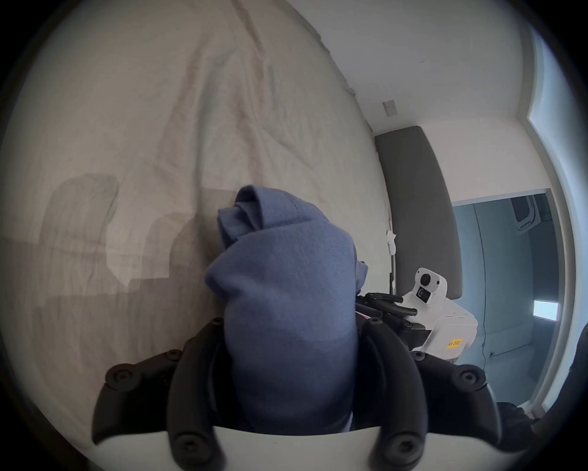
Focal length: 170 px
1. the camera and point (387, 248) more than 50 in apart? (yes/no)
no
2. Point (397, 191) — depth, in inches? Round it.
46 in
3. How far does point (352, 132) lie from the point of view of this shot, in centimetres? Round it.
53 cm
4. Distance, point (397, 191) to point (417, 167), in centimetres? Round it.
28 cm
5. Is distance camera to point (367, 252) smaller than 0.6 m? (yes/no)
yes
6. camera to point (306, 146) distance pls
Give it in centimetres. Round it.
22 cm
